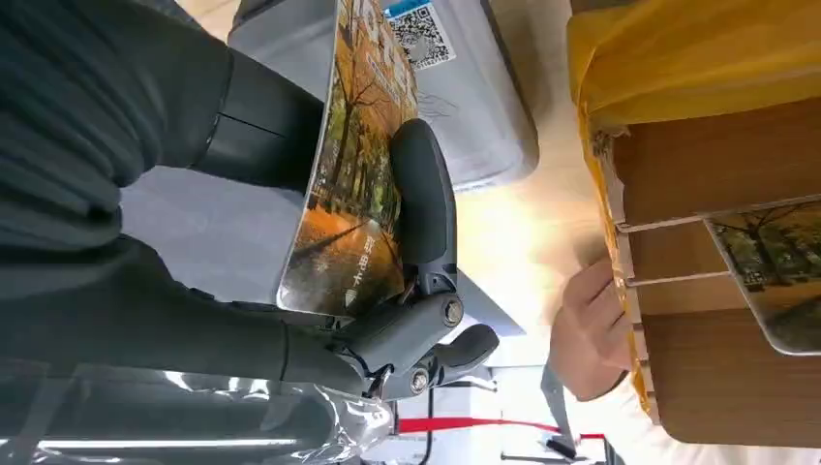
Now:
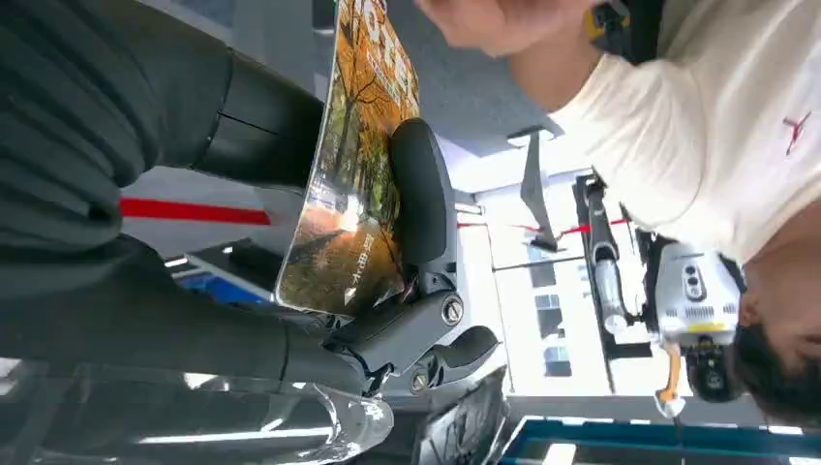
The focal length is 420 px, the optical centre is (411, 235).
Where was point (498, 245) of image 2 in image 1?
[510, 430]
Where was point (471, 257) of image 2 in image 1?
[479, 437]
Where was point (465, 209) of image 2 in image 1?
[480, 383]
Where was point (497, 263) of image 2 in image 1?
[506, 450]
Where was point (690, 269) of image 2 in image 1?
out of view
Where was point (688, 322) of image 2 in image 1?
out of view
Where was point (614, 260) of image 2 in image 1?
out of view
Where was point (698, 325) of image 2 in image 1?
out of view
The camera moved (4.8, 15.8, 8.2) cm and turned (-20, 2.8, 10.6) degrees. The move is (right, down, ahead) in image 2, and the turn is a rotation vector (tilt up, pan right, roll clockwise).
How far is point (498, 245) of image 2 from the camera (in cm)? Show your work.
In image 1: (510, 430)
Lens distortion: small
Corrected for the turn = (510, 430) rotated by (20, -2.8, -10.6) degrees = (499, 254)
Shift in y = 254 − 245 = 9 px, too small to triangulate
Depth ≈ 696.3 cm
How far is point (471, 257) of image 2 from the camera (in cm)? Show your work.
In image 1: (479, 437)
Lens distortion: small
Corrected for the turn = (479, 437) rotated by (20, -2.8, -10.6) degrees = (473, 265)
Shift in y = 265 − 257 = 8 px, too small to triangulate
Depth ≈ 686.8 cm
